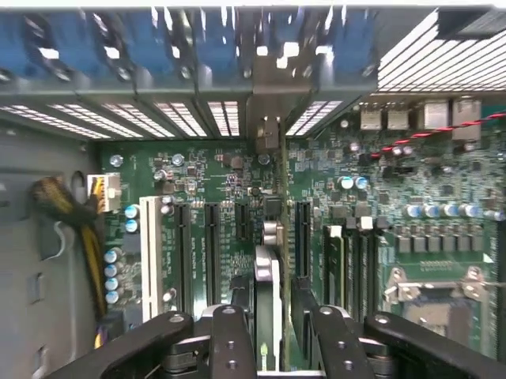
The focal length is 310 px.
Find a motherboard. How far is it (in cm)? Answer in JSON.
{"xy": [394, 215], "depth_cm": 21.6}
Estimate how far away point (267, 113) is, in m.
0.138
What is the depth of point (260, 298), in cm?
12.3
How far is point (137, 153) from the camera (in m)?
0.211
